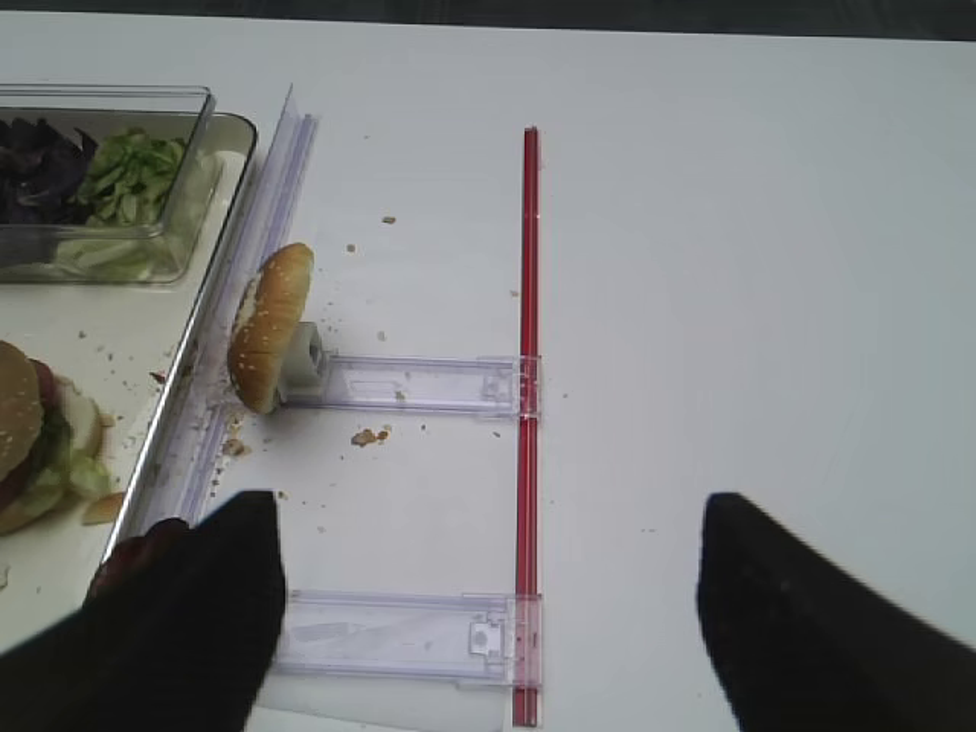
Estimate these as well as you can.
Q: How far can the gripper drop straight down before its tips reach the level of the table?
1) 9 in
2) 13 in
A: 1
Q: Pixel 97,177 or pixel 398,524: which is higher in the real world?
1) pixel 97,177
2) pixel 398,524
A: 1
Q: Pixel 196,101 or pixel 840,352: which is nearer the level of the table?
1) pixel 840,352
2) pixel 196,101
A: 1
